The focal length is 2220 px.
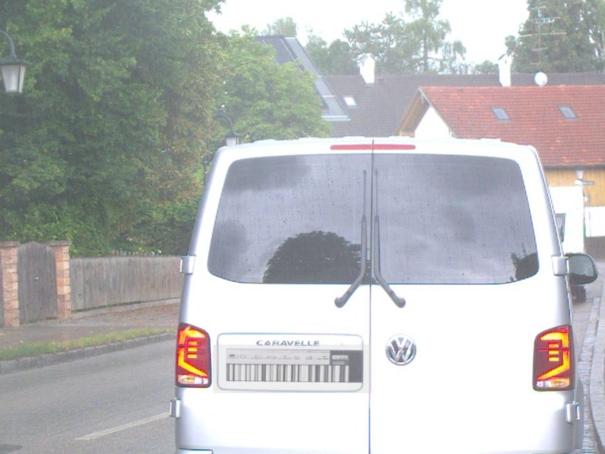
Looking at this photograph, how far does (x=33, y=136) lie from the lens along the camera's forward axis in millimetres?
39969

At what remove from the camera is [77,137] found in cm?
4156

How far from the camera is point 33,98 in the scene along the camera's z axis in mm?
39708

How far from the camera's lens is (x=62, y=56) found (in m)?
38.8

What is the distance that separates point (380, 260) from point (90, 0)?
30.5 m

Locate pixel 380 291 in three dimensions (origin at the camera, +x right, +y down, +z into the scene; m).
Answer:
(0.33, 0.28, 9.59)

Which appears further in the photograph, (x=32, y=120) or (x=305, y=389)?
(x=32, y=120)

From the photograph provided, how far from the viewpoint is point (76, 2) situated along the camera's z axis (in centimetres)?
3895

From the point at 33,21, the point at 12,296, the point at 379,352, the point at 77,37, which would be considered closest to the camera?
the point at 379,352

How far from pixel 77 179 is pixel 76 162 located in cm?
36

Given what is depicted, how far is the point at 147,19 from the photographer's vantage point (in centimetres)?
4216

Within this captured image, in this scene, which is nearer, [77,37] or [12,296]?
[12,296]

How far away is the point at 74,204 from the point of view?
41.3 meters

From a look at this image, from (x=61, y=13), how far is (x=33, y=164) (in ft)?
8.97

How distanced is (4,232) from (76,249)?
1357mm

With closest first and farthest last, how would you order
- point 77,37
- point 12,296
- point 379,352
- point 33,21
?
point 379,352 → point 12,296 → point 77,37 → point 33,21

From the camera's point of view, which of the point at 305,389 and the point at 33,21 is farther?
the point at 33,21

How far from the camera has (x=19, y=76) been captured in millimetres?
38350

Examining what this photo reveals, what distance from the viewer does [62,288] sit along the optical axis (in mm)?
39477

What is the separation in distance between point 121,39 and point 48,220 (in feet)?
11.6

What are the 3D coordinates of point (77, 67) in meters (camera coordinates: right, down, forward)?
(-3.95, -2.80, 38.91)

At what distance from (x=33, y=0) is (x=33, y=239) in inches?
191

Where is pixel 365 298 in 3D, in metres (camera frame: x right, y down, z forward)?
(0.27, 0.31, 9.59)
